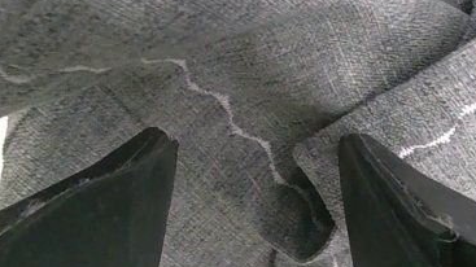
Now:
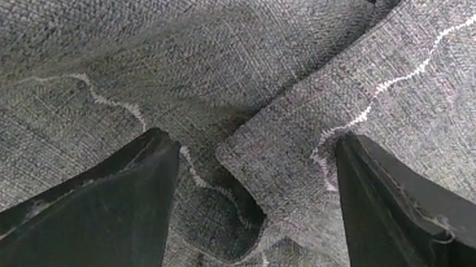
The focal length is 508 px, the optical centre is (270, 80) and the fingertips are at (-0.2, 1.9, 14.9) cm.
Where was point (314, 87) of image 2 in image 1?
[397, 100]
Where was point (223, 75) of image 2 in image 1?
[317, 74]
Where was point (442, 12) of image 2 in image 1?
out of view
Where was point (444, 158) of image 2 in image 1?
out of view
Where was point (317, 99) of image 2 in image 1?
[398, 113]
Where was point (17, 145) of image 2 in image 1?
[115, 126]
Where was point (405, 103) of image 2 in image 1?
out of view
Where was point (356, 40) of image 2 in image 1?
[445, 56]
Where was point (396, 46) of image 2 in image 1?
out of view
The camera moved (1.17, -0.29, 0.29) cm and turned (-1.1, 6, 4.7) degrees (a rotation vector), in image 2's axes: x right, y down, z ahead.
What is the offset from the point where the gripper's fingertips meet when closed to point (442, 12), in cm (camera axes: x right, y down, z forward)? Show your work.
In image 1: out of view, so can't triangulate
Estimated depth ≈ 13.9 cm
Right of the camera = (x - centre x) · depth / focal length = (442 - 270) · 13.9 / 508 = 4.7 cm
Down from the camera = (y - centre y) · depth / focal length = (12 - 80) · 13.9 / 508 = -1.9 cm
Offset = (right, down, depth) - fingertips = (4.7, -1.9, 13.9) - (-0.2, 1.9, 14.9) = (4.9, -3.8, -1.0) cm
If I closed now, would that point be between the fingertips? no
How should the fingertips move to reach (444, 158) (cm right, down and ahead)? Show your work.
In image 1: out of view, so can't triangulate
Estimated depth ≈ 17.0 cm
Right of the camera = (x - centre x) · depth / focal length = (444 - 270) · 17.0 / 508 = 5.8 cm
Down from the camera = (y - centre y) · depth / focal length = (158 - 80) · 17.0 / 508 = 2.6 cm
Offset = (right, down, depth) - fingertips = (5.8, 2.6, 17.0) - (-0.2, 1.9, 14.9) = (6.0, 0.7, 2.1) cm
If I closed now, would that point be between the fingertips? no
